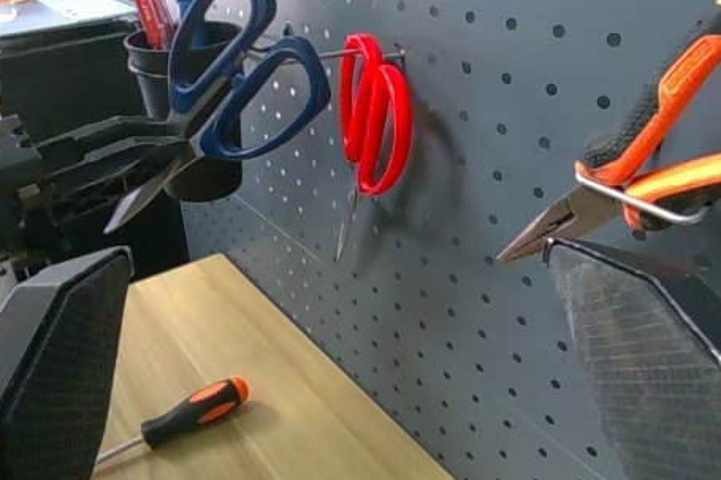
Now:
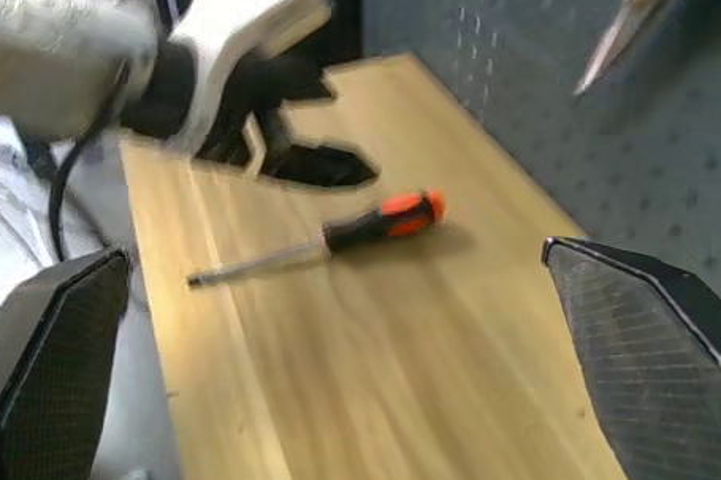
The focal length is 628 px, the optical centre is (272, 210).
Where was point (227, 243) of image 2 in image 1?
hidden
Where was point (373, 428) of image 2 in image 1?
out of view
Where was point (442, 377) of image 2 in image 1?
out of view
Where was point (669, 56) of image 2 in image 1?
[378, 248]
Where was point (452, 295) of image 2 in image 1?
[259, 470]
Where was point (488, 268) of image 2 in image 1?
[290, 439]
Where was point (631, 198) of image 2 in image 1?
[387, 360]
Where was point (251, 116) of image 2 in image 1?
hidden
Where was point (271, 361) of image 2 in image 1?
out of view
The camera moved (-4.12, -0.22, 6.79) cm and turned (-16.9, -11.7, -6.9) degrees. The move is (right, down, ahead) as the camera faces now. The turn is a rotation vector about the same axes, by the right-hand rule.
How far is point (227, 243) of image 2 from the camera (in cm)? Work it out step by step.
Match in image 1: hidden, so can't triangulate
Estimated depth ~ 43.5 cm
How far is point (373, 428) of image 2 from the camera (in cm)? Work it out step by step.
Match in image 1: out of view, so can't triangulate
Estimated depth ~ 32.0 cm
